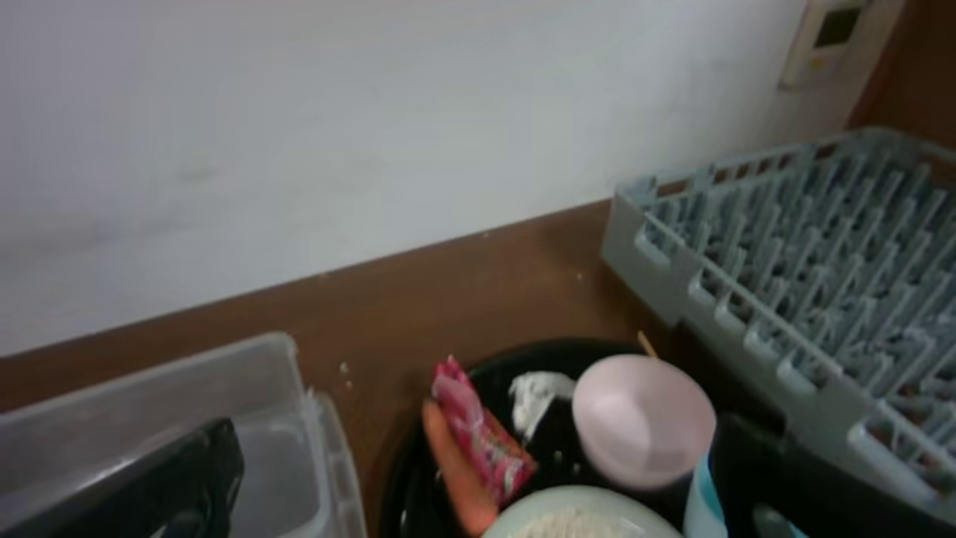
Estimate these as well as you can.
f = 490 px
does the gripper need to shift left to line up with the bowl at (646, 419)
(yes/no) no
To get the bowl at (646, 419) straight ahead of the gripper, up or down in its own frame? down
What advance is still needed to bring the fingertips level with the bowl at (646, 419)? about 28 centimetres
